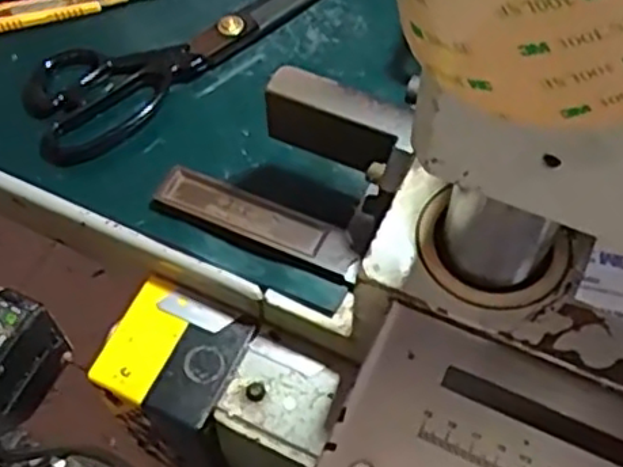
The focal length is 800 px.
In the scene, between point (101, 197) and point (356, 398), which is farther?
point (101, 197)

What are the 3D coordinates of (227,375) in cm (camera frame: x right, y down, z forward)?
(-4.5, 7.6, 43.0)

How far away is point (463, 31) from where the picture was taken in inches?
7.51

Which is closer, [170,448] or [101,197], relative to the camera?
[101,197]

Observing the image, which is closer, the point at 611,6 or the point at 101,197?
the point at 611,6

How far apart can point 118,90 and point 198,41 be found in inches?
2.26

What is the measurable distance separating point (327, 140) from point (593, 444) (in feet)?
0.588

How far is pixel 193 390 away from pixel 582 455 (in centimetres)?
20.2

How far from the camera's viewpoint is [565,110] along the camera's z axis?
7.90 inches

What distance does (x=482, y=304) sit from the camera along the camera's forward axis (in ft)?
1.134

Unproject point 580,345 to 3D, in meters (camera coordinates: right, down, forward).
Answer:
(0.109, 0.045, 0.336)

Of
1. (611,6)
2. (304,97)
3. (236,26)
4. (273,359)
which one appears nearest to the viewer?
(611,6)

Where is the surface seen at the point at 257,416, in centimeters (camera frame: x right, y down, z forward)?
(-2.9, 9.5, 42.0)

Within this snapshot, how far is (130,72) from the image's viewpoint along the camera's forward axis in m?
0.485

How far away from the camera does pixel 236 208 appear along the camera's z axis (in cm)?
44.0

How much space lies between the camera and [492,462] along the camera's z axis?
0.314 metres

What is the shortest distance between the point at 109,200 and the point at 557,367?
0.843ft

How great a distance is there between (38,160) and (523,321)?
0.967 ft

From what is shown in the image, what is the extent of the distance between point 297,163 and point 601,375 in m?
0.204

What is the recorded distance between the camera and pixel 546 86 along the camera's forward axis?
195 millimetres

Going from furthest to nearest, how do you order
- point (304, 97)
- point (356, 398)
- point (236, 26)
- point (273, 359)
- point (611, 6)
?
point (236, 26) > point (273, 359) > point (304, 97) > point (356, 398) > point (611, 6)

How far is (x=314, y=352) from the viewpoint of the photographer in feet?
1.424

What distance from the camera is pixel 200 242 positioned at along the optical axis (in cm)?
44.6
